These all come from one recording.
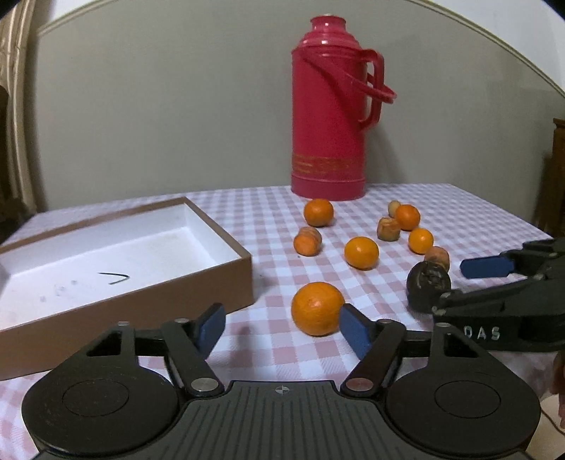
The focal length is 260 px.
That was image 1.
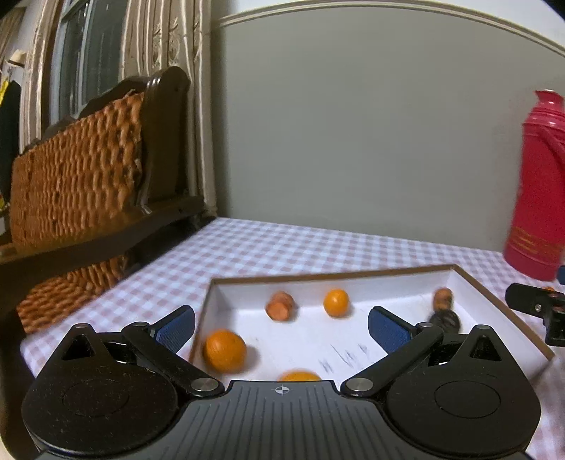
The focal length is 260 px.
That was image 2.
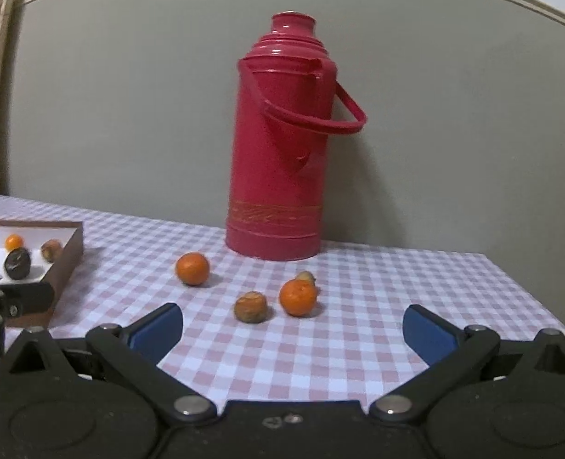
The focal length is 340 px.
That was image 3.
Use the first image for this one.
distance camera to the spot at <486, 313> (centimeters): 10.5
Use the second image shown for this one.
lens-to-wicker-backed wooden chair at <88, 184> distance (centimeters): 55.2
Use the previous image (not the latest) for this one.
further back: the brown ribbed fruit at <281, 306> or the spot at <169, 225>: spot at <169, 225>
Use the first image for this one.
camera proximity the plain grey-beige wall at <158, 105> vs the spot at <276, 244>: spot at <276, 244>
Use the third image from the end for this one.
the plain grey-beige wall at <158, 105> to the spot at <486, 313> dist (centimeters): 63.4
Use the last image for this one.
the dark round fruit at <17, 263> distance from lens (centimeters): 31.9
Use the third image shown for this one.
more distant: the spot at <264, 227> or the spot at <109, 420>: spot at <264, 227>
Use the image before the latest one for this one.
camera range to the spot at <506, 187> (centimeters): 42.3
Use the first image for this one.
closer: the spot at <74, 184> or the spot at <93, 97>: spot at <93, 97>
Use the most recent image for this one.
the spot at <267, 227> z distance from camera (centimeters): 48.0
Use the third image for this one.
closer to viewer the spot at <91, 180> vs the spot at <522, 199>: spot at <522, 199>
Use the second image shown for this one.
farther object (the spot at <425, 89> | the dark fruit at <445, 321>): spot at <425, 89>
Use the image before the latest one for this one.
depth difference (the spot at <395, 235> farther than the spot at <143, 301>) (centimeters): 24.7
